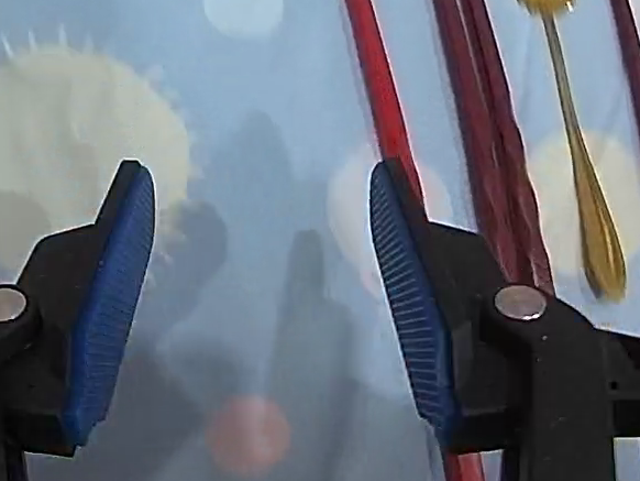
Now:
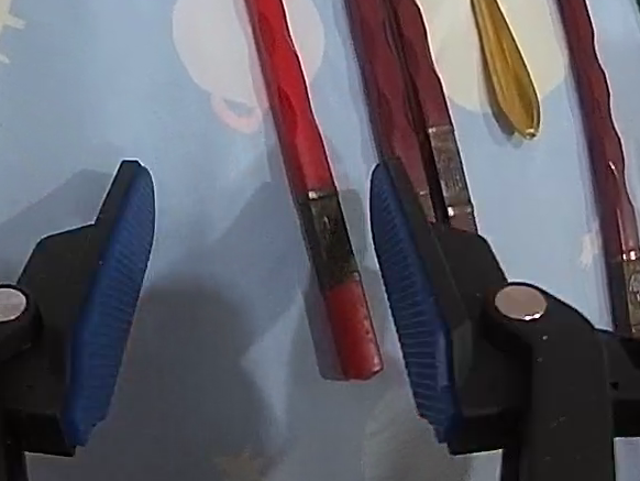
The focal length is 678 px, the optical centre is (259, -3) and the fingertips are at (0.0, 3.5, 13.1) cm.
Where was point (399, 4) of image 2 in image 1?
[515, 182]
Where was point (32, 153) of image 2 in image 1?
[207, 320]
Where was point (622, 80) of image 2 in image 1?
out of view
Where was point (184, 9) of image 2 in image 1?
[337, 194]
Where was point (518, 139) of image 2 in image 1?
[606, 299]
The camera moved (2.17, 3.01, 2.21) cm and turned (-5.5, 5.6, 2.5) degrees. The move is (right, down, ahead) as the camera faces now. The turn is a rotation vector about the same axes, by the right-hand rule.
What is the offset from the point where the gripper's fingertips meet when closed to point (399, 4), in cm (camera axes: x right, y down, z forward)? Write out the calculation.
Match in image 1: (515, 182)
Lens distortion: too large to triangulate
Depth: about 16.0 cm
Right of the camera = (x - centre x) * depth / focal length = (399 - 259) * 16.0 / 678 = 3.3 cm
Down from the camera = (y - centre y) * depth / focal length = (4 - (-3)) * 16.0 / 678 = 0.2 cm
From the fingertips = (right, down, depth) - fingertips = (3.3, 0.2, 16.0) - (0.0, 3.5, 13.1) = (3.3, -3.3, 2.9) cm
Is that point where the fingertips would close? no
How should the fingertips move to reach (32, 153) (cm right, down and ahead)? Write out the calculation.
Match in image 1: (207, 320)
Lens distortion: too large to triangulate
Depth: about 12.6 cm
Right of the camera: about -4.5 cm
Down from the camera: about 3.1 cm
From the fingertips = (right, down, depth) - fingertips = (-4.5, 3.1, 12.6) - (0.0, 3.5, 13.1) = (-4.5, -0.4, -0.5) cm
Is that point where the fingertips would close? maybe
